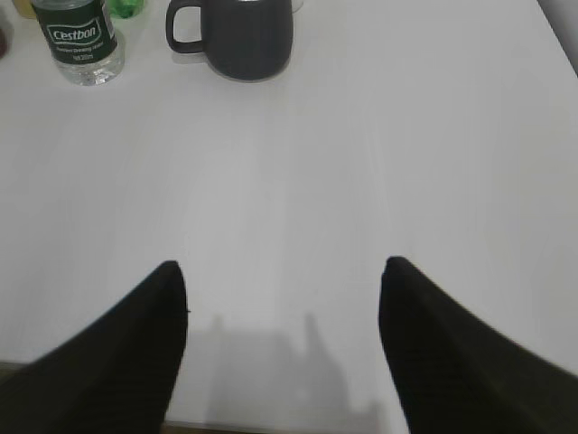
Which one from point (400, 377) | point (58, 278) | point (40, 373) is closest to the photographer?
point (40, 373)

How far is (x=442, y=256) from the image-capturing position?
321 mm

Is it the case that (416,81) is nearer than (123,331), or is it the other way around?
(123,331)

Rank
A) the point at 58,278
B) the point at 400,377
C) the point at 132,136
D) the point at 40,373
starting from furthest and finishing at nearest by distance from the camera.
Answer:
the point at 132,136 > the point at 58,278 > the point at 400,377 > the point at 40,373

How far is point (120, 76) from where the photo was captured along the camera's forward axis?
41.8cm

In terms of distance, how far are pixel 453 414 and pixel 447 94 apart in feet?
1.28

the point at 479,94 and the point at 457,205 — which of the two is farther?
the point at 479,94

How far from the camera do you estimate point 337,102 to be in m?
0.41

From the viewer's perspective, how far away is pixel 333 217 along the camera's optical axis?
0.34 meters

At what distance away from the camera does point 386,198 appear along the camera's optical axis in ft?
1.15

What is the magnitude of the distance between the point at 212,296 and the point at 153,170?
0.394 feet

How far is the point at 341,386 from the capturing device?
266mm

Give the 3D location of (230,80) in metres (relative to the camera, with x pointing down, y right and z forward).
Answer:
(-0.115, -0.057, 0.423)

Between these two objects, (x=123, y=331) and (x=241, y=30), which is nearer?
(x=123, y=331)

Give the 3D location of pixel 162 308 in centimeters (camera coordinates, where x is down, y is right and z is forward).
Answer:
(2.4, -2.9, 9.9)

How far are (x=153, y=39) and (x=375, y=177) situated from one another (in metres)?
0.27

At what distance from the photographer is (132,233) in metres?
0.32

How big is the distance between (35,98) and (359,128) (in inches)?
11.35

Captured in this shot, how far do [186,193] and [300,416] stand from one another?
0.582ft

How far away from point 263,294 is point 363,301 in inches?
2.66

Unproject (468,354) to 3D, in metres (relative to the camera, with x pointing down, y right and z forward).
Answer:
(0.026, 0.030, 0.076)

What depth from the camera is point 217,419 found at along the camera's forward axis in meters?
0.25

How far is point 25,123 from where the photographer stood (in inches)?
14.86
